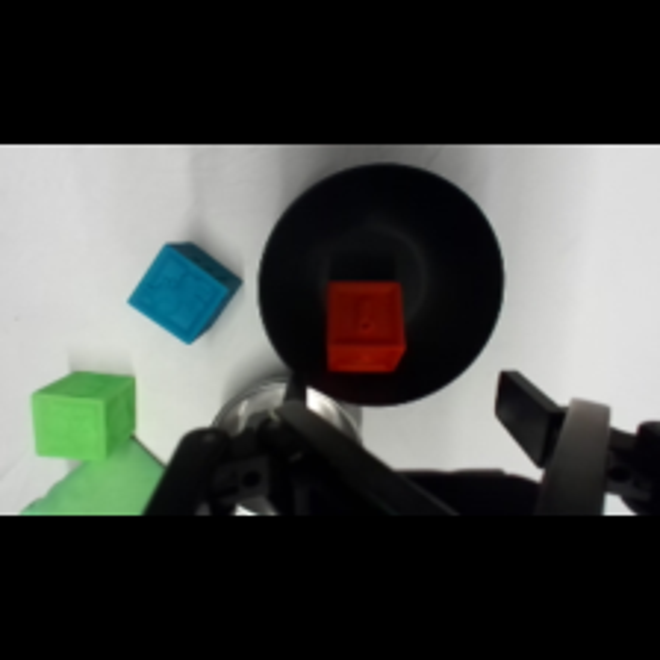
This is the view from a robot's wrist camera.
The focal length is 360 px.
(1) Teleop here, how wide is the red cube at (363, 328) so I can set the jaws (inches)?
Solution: Approx. 2 in
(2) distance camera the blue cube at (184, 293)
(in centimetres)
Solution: Approx. 26 cm
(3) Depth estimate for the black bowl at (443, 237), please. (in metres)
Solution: Approx. 0.28 m
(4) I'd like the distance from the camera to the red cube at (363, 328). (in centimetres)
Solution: Approx. 26 cm
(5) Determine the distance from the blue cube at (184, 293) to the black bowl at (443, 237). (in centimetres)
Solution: Approx. 20 cm
